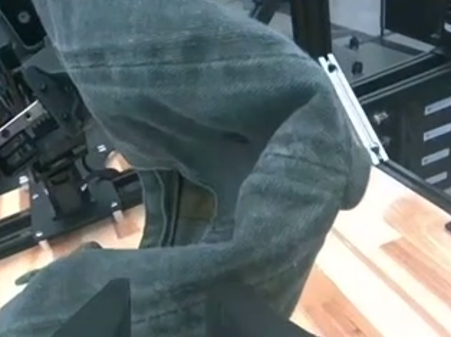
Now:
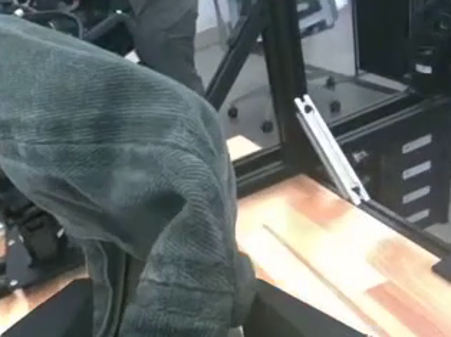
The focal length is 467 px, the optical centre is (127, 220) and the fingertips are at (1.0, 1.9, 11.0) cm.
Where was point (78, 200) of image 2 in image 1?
[157, 121]
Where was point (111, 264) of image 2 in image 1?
[167, 194]
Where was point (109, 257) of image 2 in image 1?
[166, 187]
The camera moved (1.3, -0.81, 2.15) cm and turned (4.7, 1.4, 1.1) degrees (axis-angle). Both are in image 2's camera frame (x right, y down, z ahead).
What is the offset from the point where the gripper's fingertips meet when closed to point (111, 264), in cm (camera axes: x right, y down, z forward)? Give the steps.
In image 1: (167, 194)
Lens distortion: small
Without the rotation = (167, 194) rotated by (-4.7, -1.4, -1.1) degrees = (155, 232)
Shift in x = 155 - 111 = 44 px
Pixels from centre = 155 - 127 = 28 px
Depth = (focal length * move right - pixels from centre * move ahead) / shift = (467 * 1.3 - 28 * 2.15) / 44 = (607.1 - 60.2) / 44 = 546.9 / 44 = 12.4 cm
Right of the camera = (x - centre x) * depth / focal length = (111 - 127) * 12.4 / 467 = -0.4 cm
Down from the camera = (y - centre y) * depth / focal length = (264 - 220) * 12.4 / 467 = 1.2 cm
Offset = (right, down, depth) - fingertips = (-0.4, 1.2, 12.4) - (1.0, 1.9, 11.0) = (-1.4, -0.7, 1.4) cm
Is that point where the fingertips would close? no
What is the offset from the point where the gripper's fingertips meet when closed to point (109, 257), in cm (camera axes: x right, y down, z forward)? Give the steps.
In image 1: (166, 187)
Lens distortion: small
Without the rotation = (166, 187) rotated by (-4.7, -1.4, -1.1) degrees = (154, 225)
Shift in x = 154 - 109 = 45 px
Pixels from centre = 154 - 127 = 27 px
Depth = (focal length * move right - pixels from centre * move ahead) / shift = (467 * 1.3 - 27 * 2.15) / 45 = (607.1 - 58.05) / 45 = 549.05 / 45 = 12.2 cm
Right of the camera = (x - centre x) * depth / focal length = (109 - 127) * 12.2 / 467 = -0.5 cm
Down from the camera = (y - centre y) * depth / focal length = (257 - 220) * 12.2 / 467 = 1.0 cm
Offset = (right, down, depth) - fingertips = (-0.5, 1.0, 12.2) - (1.0, 1.9, 11.0) = (-1.5, -0.9, 1.2) cm
Is that point where the fingertips would close? maybe
